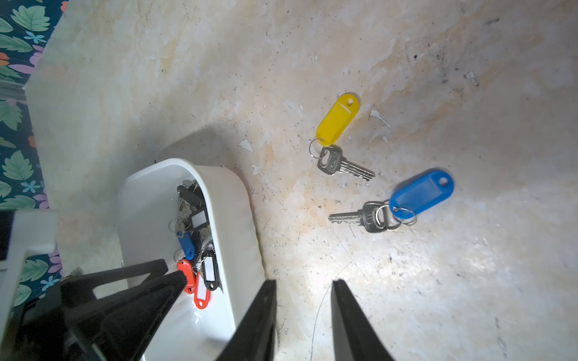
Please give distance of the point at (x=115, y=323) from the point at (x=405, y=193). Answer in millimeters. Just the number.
232
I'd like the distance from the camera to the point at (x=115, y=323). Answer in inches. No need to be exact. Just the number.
6
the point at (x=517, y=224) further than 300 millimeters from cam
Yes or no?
No
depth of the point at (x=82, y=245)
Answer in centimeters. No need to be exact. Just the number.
44
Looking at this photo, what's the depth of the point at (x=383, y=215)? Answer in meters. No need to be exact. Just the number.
0.17
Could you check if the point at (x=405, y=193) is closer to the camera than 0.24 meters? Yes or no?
Yes
